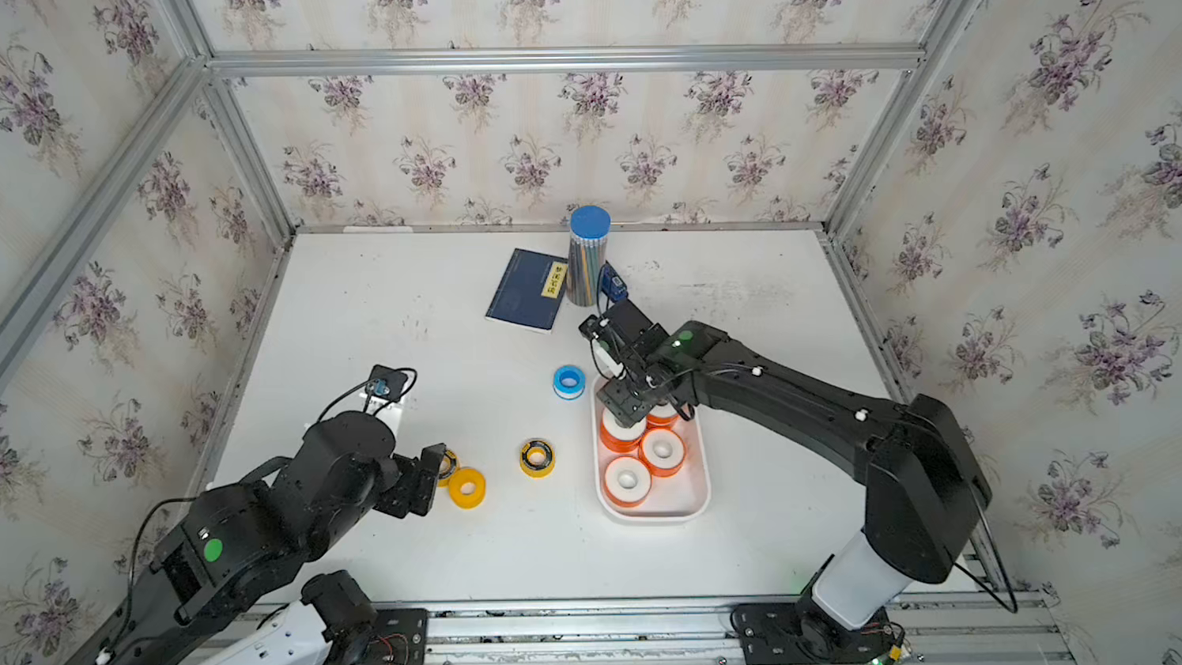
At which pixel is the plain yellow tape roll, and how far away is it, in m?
(466, 487), 0.883 m
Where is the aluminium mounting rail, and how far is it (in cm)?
(944, 637), 78.4 cm
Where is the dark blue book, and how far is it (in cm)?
(529, 295), 110.7 cm
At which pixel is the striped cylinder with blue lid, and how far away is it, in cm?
(590, 224), 97.3 cm
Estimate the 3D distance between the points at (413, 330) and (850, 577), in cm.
76.3
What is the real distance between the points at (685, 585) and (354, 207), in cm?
93.8
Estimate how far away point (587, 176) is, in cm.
119.3
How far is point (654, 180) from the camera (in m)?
1.202
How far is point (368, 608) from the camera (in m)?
0.670
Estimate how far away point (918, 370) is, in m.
1.034
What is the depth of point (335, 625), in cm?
63.2
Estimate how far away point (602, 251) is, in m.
0.999
